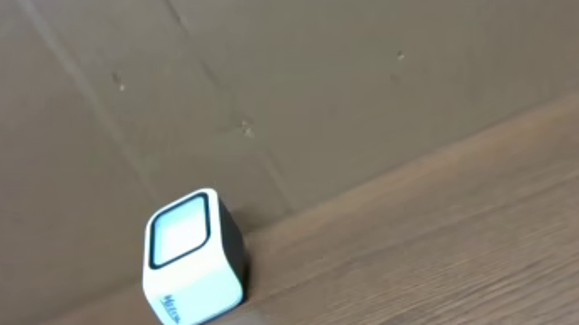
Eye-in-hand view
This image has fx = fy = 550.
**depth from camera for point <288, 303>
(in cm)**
50.4 cm.

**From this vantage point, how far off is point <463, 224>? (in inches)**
It's roughly 18.4 in from the lens.

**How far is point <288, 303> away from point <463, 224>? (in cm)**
It comes to 17.5 cm.

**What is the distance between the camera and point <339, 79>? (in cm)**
Estimated at 61.5 cm.

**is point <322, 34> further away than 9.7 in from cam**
yep

